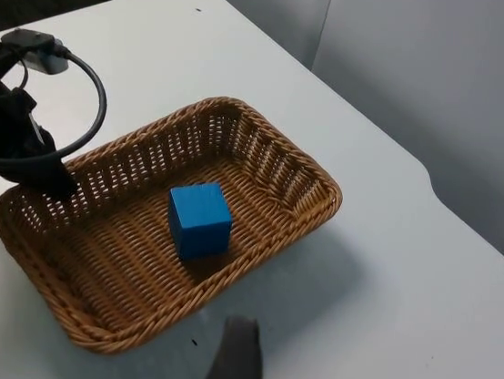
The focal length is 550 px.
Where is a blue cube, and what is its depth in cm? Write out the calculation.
Position in the image: (199, 220)
Endpoints: (195, 184), (206, 257)
Size in pixels = √((206 - 195)² + (257 - 184)²) = 74 px
Physical size ≈ 7.4 cm
Distance = focal length × physical size / size in pixels = 550 × 7.4 / 74 = 55.0 cm
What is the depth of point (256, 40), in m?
0.813
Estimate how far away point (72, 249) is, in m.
0.545
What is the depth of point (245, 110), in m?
0.613
